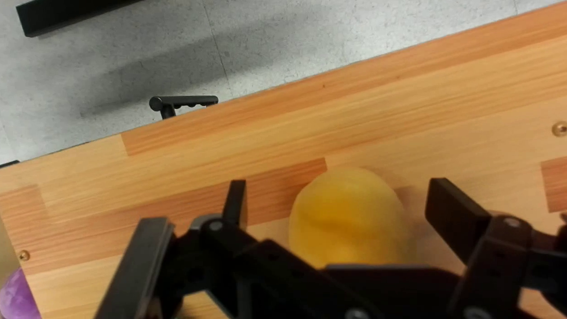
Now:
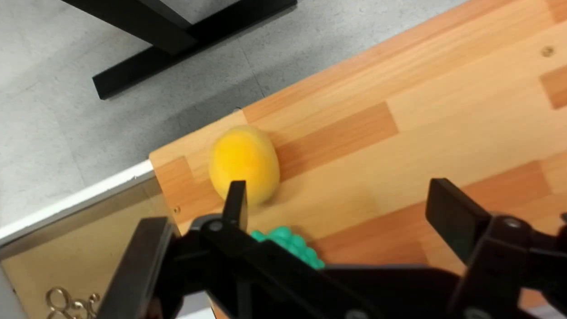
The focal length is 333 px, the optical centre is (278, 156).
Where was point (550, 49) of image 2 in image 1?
[564, 127]
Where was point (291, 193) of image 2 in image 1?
hidden
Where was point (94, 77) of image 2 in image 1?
[19, 7]
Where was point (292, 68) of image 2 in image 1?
[258, 35]
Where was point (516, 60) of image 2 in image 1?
[513, 134]
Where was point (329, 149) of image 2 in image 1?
hidden
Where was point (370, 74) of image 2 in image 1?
[306, 116]
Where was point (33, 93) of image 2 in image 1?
out of view
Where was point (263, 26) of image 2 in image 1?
out of view
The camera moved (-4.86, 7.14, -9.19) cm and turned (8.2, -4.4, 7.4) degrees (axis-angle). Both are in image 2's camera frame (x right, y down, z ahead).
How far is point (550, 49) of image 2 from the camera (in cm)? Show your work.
In image 1: (564, 127)
Lens distortion: small
Corrected for the turn = (564, 127) rotated by (-8.2, 4.4, -7.4) degrees = (605, 134)
Parallax in y = 134 − 49 = 85 px
Pixels from centre = 134 − 156 = -22 px
Depth = (focal length × move down − pixels from centre × move ahead) / parallax = (333 × 7.14 − (-22) × (-9.19)) / 85 = (2377.62 − 202.18) / 85 = 2175.44 / 85 = 25.6 cm
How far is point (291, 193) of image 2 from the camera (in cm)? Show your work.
In image 1: hidden, so can't triangulate
Estimated depth ≈ 30.5 cm
